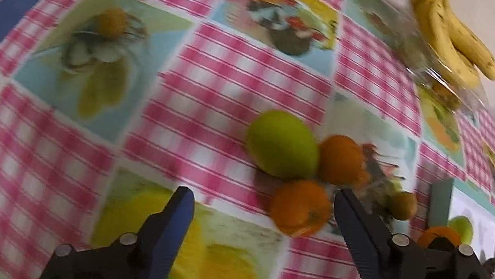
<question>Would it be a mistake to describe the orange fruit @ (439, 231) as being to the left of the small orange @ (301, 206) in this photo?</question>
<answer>yes</answer>
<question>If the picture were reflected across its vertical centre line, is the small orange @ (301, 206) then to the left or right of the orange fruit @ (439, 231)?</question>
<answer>right</answer>
